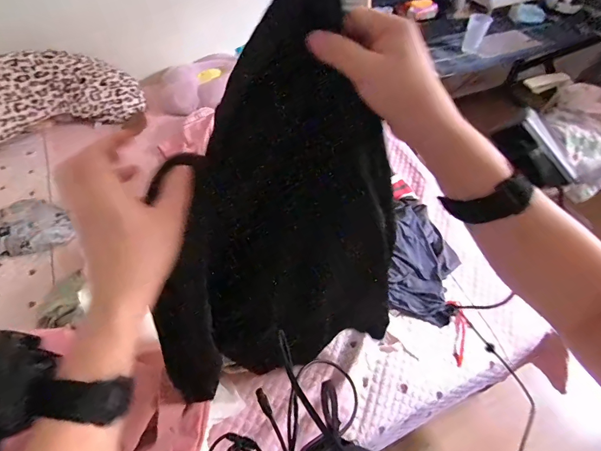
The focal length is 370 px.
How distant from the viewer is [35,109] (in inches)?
50.00

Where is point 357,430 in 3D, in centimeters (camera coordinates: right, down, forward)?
(12.0, 42.5, 80.0)

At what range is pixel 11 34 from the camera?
135.2cm

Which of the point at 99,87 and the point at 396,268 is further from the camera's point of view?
the point at 99,87

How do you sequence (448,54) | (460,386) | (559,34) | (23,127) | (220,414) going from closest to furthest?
1. (220,414)
2. (460,386)
3. (23,127)
4. (448,54)
5. (559,34)

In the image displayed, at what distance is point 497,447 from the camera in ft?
3.463

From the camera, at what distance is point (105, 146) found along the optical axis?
281 mm

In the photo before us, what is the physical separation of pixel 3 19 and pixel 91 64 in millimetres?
362

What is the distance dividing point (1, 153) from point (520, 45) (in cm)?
225.6

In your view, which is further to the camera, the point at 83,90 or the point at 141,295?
the point at 83,90

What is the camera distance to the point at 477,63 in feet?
5.118

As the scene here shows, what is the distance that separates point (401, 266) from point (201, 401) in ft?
1.982

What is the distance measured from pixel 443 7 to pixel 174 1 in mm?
1343

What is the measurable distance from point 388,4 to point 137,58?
1165 mm

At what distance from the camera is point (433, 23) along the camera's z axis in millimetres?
1765

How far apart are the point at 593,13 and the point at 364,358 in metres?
2.184

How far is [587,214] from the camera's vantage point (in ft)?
5.050

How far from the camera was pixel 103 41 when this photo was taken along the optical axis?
1.475 m

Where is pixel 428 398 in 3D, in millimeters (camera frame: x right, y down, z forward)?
(289, 387, 858)

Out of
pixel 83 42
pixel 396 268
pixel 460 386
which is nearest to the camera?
pixel 460 386

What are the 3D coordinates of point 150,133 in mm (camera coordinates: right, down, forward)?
(-601, -373, 1465)

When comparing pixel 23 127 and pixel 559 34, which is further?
pixel 559 34

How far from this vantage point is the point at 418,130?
0.915 ft
